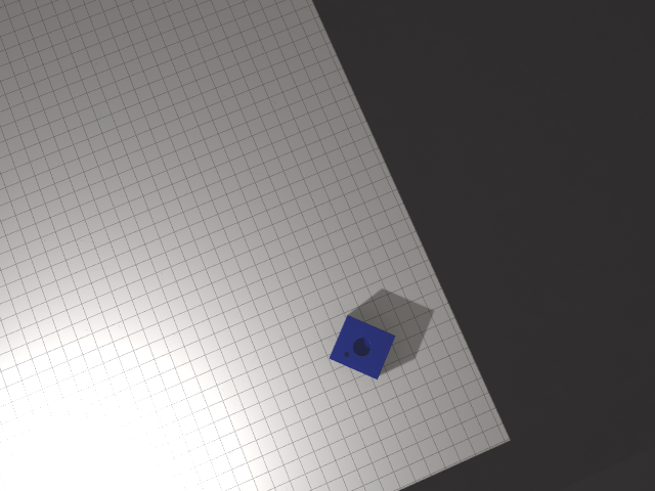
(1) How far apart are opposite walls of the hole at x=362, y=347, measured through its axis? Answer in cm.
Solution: approx. 3.1 cm
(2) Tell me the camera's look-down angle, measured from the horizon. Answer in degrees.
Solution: approx. 83 deg
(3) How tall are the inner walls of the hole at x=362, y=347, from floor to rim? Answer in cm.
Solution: approx. 1.0 cm
